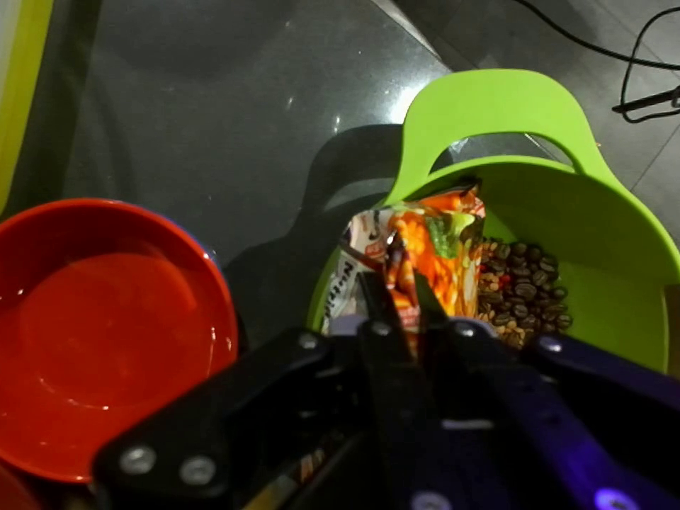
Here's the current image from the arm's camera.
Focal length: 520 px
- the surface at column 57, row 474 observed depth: 9.6 inches
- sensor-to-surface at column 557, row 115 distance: 9.3 inches
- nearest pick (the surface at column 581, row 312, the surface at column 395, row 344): the surface at column 395, row 344
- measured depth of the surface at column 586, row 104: 51.3 inches
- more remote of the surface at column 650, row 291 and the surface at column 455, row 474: the surface at column 650, row 291
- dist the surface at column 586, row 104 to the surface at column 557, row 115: 47.9 inches
